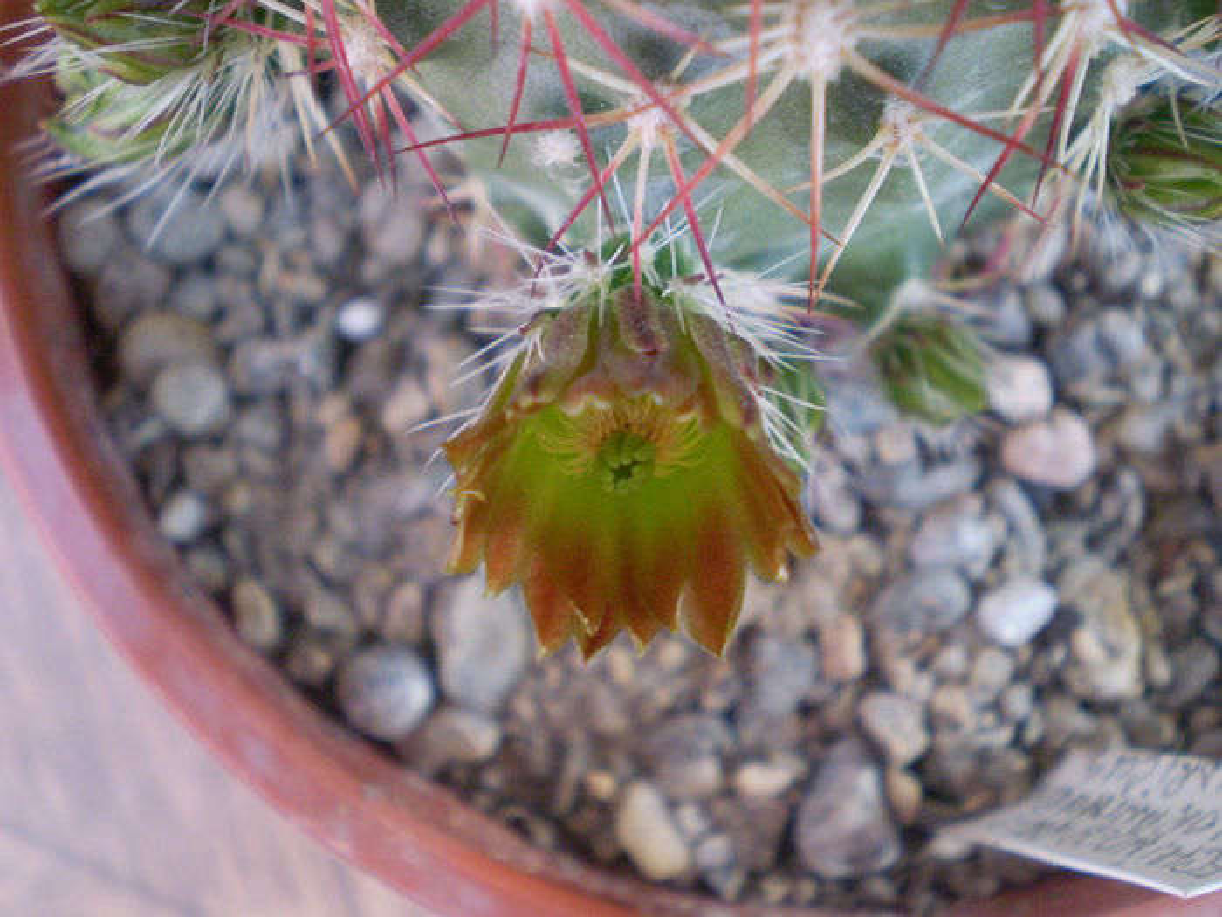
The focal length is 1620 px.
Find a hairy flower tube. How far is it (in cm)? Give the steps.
Pixel: (627, 475)
Endpoints: (589, 301), (655, 633)
Size in pixels = sqrt((655 - 589)^2 + (633 - 301)^2) = 338 px
Actual size ≈ 2.2 cm
Distance = focal length * actual size / size in pixels = 1620 * 2.2 / 338 = 10.5 cm
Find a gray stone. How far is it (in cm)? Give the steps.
Pixel: (845, 818)
Endpoints: (845, 877), (847, 739)
Size in pixels = sqrt((847 - 845)^2 + (877 - 739)^2) = 138 px
Actual size ≈ 1.2 cm
Distance = focal length * actual size / size in pixels = 1620 * 1.2 / 138 = 14.1 cm
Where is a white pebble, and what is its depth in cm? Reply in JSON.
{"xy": [650, 834], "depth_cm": 14.1}
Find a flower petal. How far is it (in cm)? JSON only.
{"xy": [714, 580], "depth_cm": 10.4}
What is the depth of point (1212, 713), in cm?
14.2
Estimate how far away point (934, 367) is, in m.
0.14
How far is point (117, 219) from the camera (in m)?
0.15
